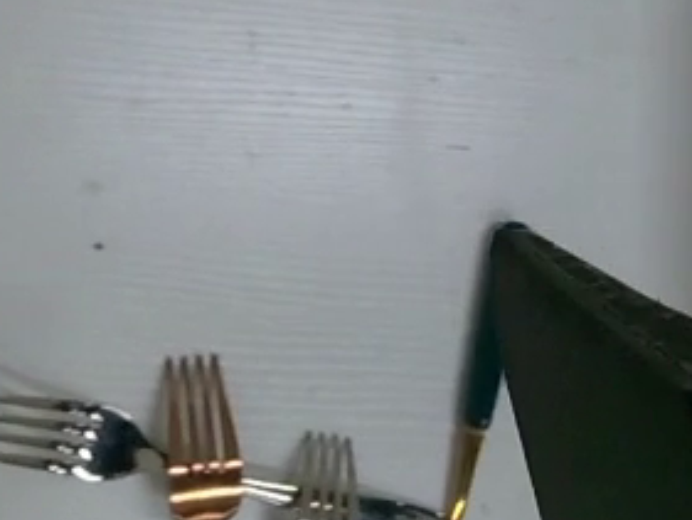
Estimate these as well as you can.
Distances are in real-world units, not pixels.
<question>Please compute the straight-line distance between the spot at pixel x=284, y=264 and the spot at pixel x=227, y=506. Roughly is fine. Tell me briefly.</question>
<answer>Looks like 9 cm.</answer>
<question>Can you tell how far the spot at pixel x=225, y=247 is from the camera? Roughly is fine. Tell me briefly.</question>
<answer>Close to 36 cm.</answer>
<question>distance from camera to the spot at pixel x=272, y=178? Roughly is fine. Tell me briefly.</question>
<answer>Close to 37 cm.</answer>
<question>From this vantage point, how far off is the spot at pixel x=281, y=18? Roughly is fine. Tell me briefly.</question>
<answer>The spot at pixel x=281, y=18 sits about 36 cm away.</answer>
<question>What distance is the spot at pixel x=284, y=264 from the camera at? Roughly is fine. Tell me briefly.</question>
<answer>That's 37 cm.</answer>
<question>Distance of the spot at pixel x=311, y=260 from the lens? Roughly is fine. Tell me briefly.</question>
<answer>About 38 cm from the camera.</answer>
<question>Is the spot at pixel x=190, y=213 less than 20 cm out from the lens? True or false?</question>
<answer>False</answer>
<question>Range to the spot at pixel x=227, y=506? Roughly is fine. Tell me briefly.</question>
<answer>Looks like 35 cm.</answer>
